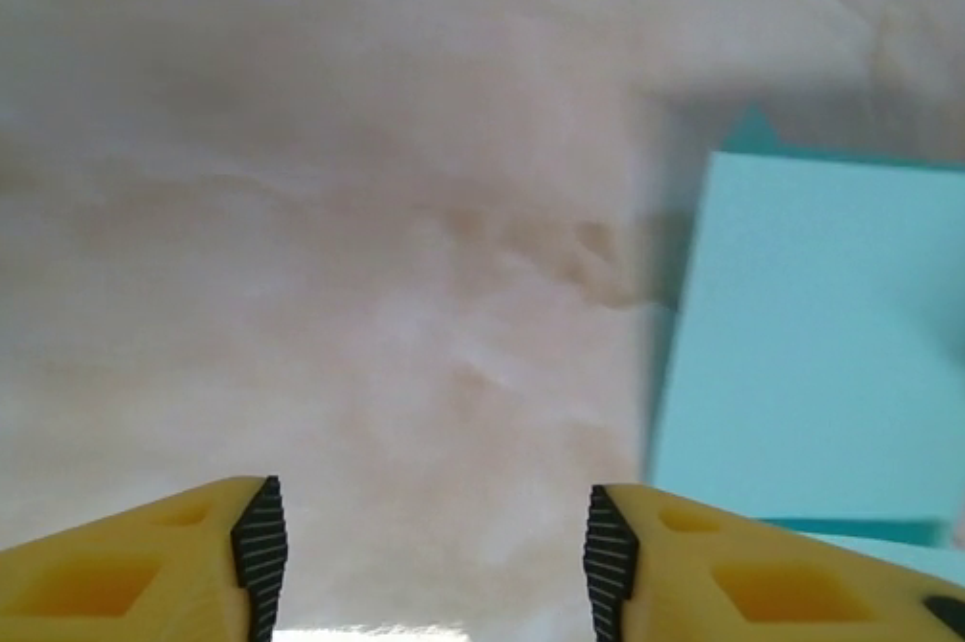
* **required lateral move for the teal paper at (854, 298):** right
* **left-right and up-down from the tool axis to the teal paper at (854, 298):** right: 4.1 inches / down: 0.8 inches
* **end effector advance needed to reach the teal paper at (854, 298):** 3.6 inches
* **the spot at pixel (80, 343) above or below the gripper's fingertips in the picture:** above
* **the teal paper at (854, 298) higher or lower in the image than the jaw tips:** higher
